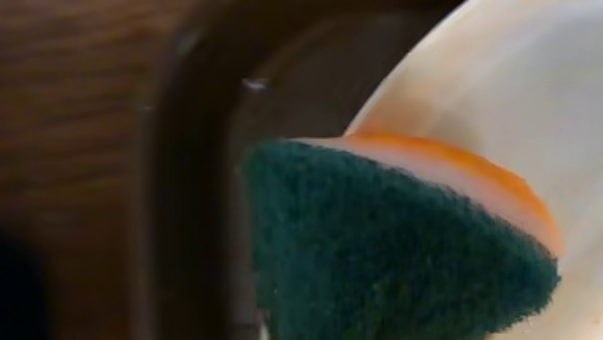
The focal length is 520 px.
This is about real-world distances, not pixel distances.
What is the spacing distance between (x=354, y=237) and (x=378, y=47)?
0.060 m

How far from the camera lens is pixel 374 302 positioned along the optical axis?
7.4cm

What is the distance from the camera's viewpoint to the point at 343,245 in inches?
2.94

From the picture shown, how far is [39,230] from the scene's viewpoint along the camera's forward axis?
0.134m

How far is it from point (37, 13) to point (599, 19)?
0.433ft

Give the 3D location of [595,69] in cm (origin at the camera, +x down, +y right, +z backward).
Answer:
(-2.0, 5.9, -10.1)

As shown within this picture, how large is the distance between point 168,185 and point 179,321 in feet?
0.107

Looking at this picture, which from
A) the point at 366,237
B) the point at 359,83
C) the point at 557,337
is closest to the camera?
the point at 366,237

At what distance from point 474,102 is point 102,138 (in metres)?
0.089

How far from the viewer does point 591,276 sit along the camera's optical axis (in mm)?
100

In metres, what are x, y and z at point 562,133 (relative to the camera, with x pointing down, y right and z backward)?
(-0.007, 0.053, -0.103)

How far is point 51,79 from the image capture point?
0.137 m

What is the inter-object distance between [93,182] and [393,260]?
87 mm

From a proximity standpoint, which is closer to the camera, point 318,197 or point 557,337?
point 318,197

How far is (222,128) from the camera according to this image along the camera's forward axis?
0.126 metres

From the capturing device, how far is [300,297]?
0.075m

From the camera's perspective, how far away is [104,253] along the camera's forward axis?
0.130m

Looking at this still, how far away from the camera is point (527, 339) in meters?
0.101

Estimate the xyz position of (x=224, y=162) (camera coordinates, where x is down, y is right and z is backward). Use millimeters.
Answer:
(-2, -18, -125)

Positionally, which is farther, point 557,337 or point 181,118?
point 181,118

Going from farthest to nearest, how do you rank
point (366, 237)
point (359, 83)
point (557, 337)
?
1. point (359, 83)
2. point (557, 337)
3. point (366, 237)

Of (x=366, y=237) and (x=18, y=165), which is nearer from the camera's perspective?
(x=366, y=237)
